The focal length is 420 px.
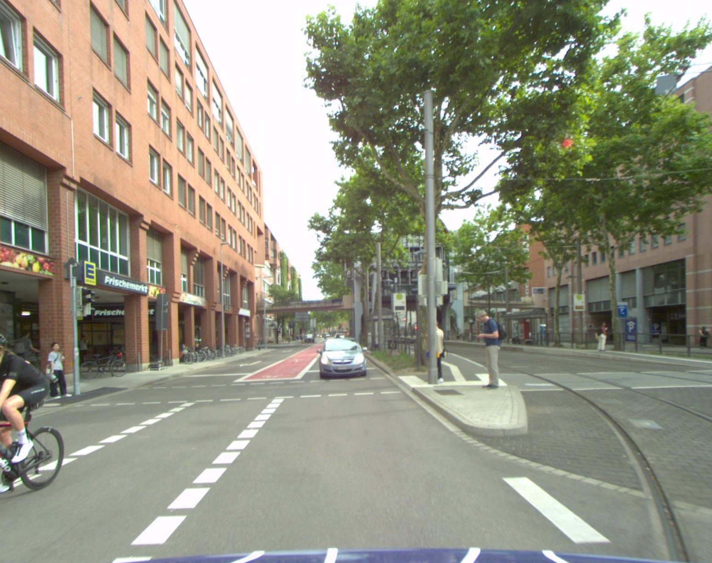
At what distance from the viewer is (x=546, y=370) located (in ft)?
56.3

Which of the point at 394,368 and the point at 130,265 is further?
the point at 130,265

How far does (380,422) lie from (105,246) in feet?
58.9

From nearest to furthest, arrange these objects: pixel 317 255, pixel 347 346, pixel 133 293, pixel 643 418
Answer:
pixel 643 418, pixel 347 346, pixel 133 293, pixel 317 255

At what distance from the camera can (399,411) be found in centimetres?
880

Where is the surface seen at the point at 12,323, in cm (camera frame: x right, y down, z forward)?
(-1427, 172, 1646)

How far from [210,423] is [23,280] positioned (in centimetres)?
949

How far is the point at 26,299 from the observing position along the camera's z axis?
1861 cm

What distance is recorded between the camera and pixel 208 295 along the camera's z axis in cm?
3045

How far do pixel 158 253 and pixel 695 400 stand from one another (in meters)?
23.1

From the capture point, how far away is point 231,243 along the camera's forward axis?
121 ft

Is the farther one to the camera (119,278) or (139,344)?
(139,344)

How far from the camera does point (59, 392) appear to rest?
11.6 m

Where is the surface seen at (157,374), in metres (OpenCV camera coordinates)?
(-9.35, 4.30, 18.69)

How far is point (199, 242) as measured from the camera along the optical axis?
27.7 meters

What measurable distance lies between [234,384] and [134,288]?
296 inches

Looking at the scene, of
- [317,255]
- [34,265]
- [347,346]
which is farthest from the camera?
[317,255]

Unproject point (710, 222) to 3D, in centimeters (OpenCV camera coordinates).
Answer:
(2554, -404, 3299)

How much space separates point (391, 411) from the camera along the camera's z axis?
885 cm

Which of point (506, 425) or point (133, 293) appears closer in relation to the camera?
point (506, 425)

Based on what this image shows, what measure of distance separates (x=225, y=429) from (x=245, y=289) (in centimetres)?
3617

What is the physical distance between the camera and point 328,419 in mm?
8275

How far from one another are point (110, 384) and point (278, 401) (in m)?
8.53
